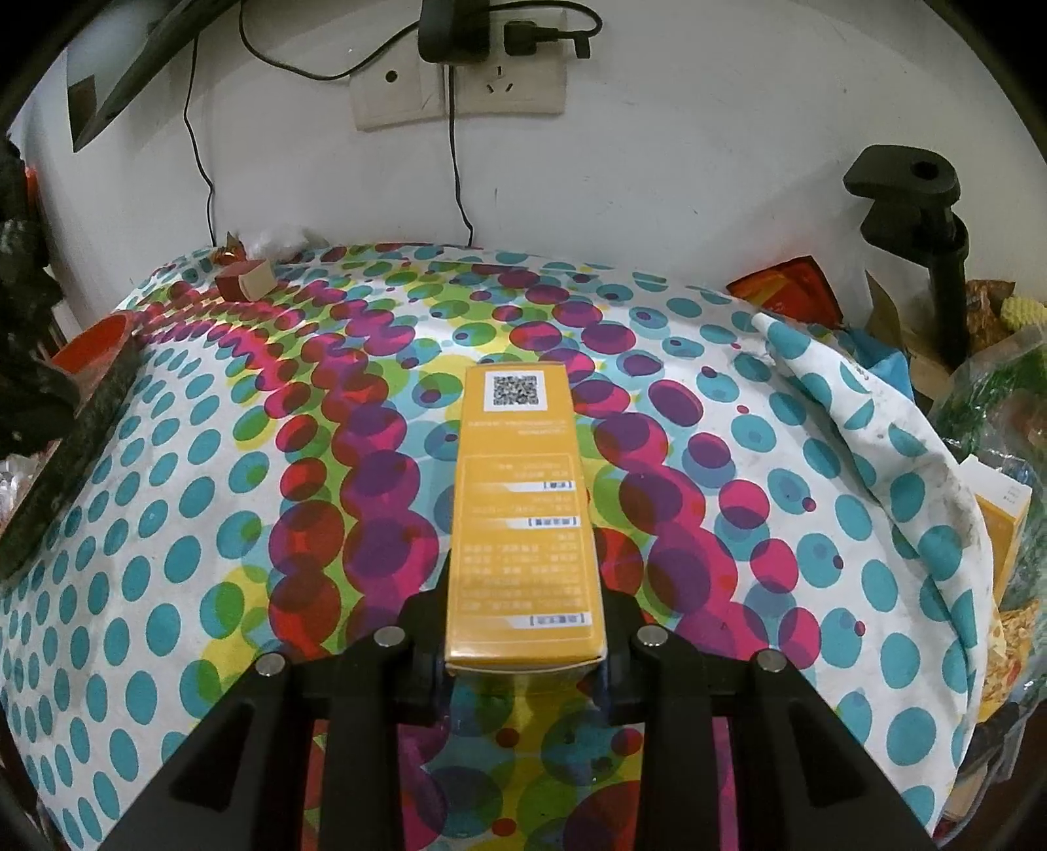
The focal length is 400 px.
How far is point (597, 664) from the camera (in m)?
0.07
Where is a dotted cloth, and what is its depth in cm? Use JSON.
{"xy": [196, 524], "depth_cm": 14.0}
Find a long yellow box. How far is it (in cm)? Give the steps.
Location: (519, 510)
Opposite edges: (452, 520), (588, 514)
Size in the image = √((588 - 452)² + (520 - 514)²) = 136 px
True size ≈ 3.0 cm
Depth = focal length · true size / size in the image = 400 · 3.0 / 136 = 8.8 cm
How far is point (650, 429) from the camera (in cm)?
16.8
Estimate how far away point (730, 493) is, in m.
0.14
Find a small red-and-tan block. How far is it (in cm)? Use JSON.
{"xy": [243, 281], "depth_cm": 25.9}
